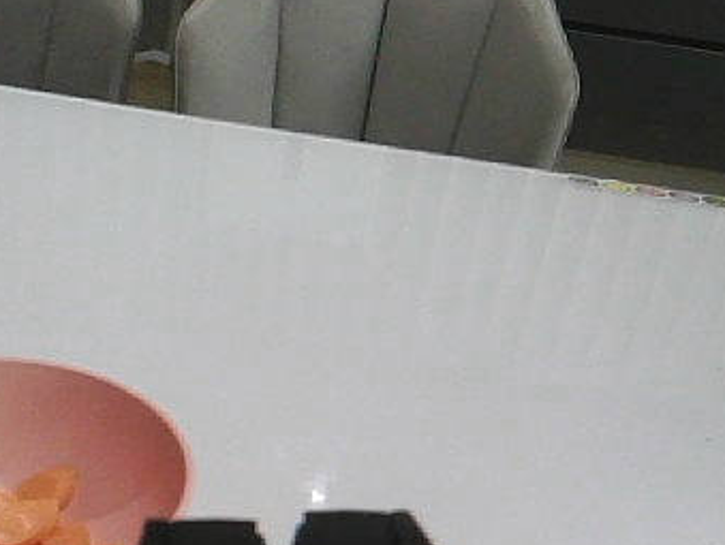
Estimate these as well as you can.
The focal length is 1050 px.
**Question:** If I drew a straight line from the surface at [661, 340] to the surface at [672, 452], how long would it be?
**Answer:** My estimate is 12.7 centimeters.

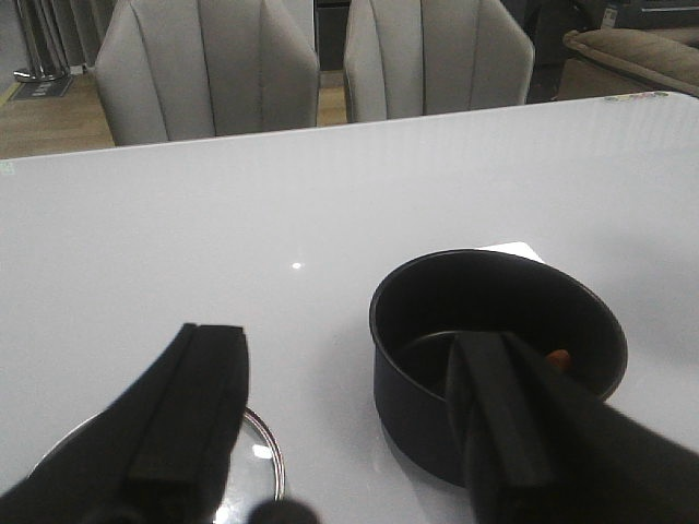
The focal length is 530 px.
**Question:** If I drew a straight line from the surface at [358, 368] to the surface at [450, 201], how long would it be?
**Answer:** My estimate is 30.7 centimeters.

